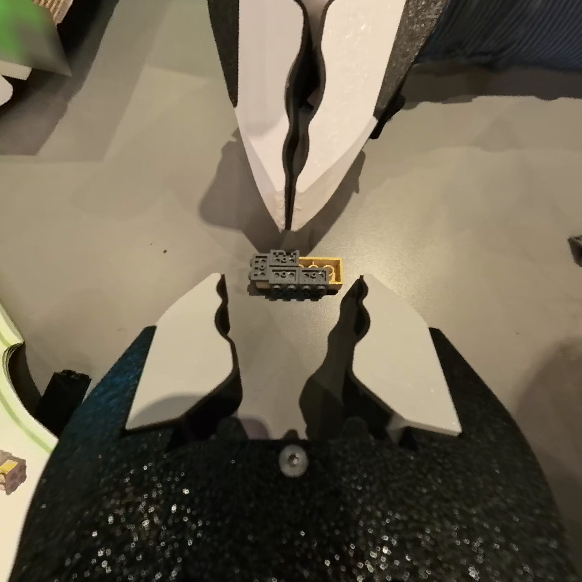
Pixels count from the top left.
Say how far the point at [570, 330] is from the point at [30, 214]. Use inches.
13.5

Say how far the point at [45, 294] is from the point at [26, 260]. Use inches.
1.2

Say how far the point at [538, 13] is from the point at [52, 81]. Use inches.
13.8

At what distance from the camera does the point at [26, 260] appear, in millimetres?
159

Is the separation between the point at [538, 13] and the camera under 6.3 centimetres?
No

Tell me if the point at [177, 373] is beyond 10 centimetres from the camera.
No

